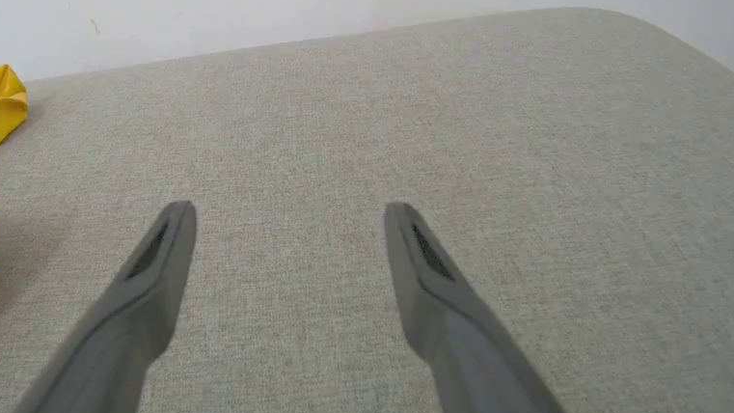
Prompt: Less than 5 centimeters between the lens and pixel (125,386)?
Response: no

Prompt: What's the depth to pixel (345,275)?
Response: 21.7 centimeters

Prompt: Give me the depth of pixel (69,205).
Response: 24.6 centimeters

